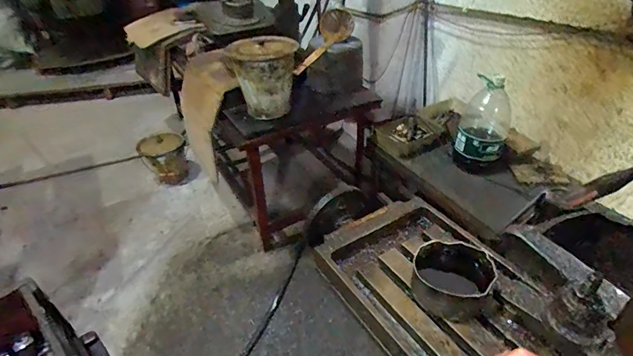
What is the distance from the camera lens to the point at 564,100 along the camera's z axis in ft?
5.152

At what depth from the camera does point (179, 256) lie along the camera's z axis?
1.882 metres

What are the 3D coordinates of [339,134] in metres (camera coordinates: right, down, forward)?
(0.158, -0.302, 2.656)

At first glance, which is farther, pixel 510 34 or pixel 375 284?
pixel 510 34

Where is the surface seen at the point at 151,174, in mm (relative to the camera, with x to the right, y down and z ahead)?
(-979, -22, 2273)

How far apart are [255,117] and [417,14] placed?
3.730ft

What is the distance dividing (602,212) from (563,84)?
1.097 m

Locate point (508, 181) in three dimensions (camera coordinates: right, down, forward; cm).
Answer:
(76.4, 1.5, 151.5)

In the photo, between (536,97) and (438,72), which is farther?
(438,72)

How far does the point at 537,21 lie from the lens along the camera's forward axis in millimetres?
1530

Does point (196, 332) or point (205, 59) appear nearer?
point (196, 332)

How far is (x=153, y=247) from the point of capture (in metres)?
1.955

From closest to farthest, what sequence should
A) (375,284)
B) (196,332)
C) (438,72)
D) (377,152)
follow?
(375,284) → (196,332) → (377,152) → (438,72)

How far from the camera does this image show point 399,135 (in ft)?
5.619

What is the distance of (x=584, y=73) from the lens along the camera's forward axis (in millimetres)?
1447

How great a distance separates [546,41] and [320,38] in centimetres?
91.4

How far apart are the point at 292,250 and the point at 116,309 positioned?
0.778m

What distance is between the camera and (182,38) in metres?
2.272

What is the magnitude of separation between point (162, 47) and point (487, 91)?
1857 mm

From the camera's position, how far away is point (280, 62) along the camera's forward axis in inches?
51.08

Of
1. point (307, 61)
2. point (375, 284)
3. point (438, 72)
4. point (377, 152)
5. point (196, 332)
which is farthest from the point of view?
point (438, 72)

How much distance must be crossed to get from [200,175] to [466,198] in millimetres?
1545

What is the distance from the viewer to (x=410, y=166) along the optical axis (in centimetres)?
164.8
